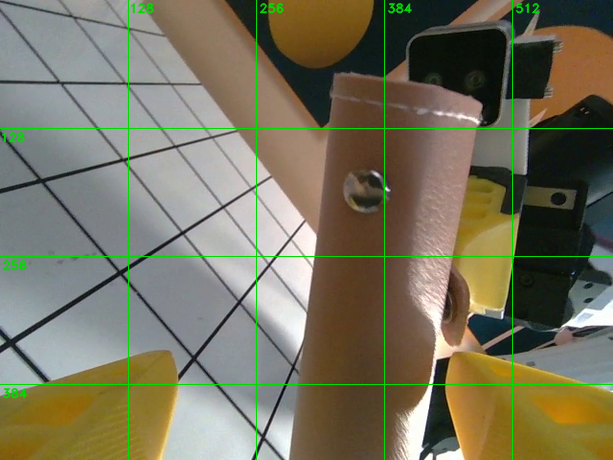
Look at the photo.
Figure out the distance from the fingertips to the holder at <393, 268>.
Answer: The fingertips are 3.6cm from the holder at <393, 268>.
